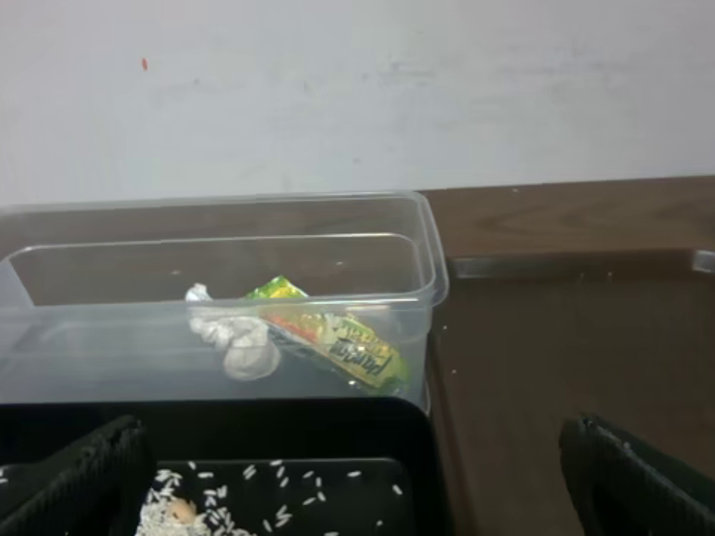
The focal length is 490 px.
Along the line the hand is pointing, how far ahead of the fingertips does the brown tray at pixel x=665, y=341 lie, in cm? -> Around 22.4 cm
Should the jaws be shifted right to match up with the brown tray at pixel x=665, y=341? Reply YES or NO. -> YES
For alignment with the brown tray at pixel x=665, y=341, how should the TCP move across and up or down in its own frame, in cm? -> Right: 22.8 cm, then down: 13.1 cm
